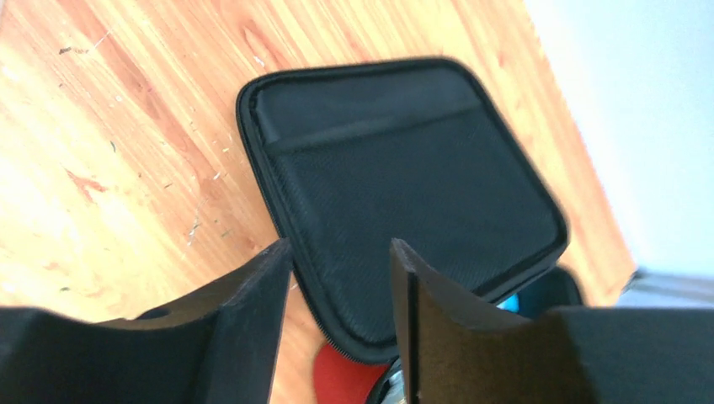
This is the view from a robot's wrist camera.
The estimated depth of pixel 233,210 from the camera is 27.3 centimeters.
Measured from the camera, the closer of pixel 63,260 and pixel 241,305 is pixel 241,305.
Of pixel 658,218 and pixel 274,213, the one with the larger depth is pixel 658,218.
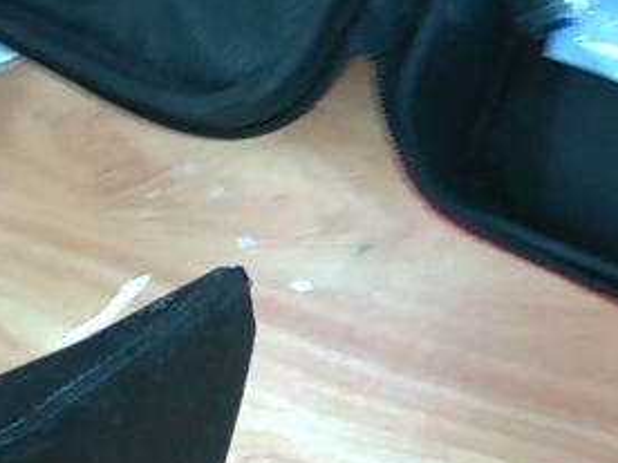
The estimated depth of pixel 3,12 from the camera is 34.9 centimeters.
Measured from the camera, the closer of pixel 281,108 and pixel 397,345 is pixel 281,108.
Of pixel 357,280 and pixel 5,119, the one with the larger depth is pixel 5,119.
